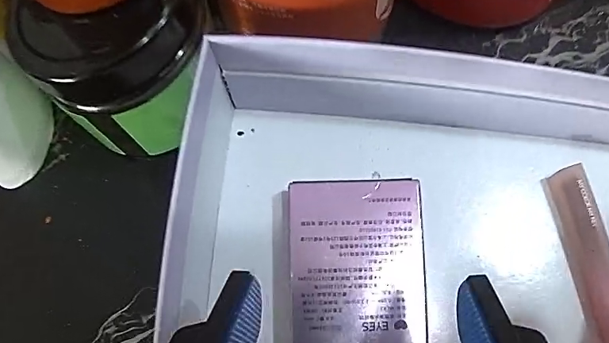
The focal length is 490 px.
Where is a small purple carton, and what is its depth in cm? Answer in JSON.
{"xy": [358, 270], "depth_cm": 17.2}
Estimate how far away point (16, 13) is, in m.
0.13
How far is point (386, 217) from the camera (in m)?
0.18
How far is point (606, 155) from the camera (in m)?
0.21
